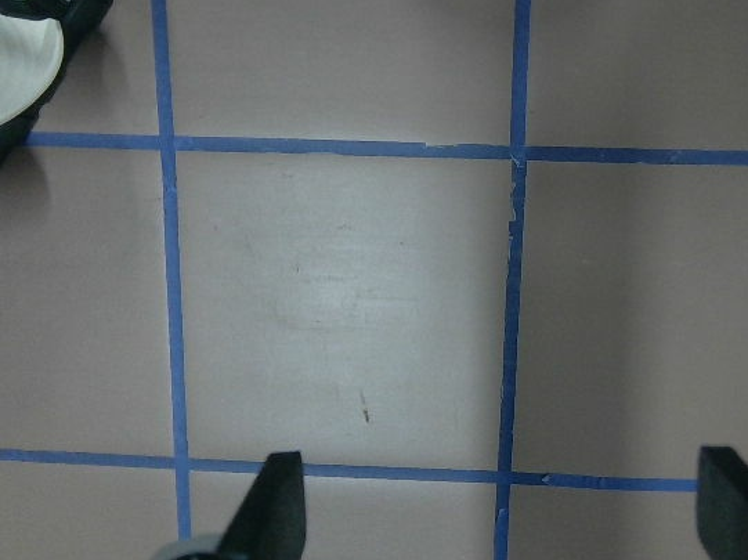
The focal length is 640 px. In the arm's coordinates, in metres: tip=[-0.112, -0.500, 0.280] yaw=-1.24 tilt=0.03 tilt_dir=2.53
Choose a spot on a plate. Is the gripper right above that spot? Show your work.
Plate: at (32, 44)
Where the gripper would land: (478, 261)
Error right in the picture: about -0.276 m
Error up in the picture: about 0.148 m
Picture right, in the arm's axes = (cos(yaw), sin(yaw)) = (cos(-1.24), sin(-1.24)) = (0.325, -0.946)
Picture up, in the arm's axes = (-sin(yaw), cos(yaw)) = (0.946, 0.325)
Move = error right * picture right + error up * picture up = -0.276 * (0.325, -0.946) + 0.148 * (0.946, 0.325) = (0.050, 0.309) m
Goal = tip + move = (-0.112, -0.500) + (0.050, 0.309) = (-0.062, -0.191) m
Distance to move = sqrt(0.050^2 + 0.309^2) = 0.313 m
Lined up (within 0.02 m)? 0.313 >= 0.02, so no
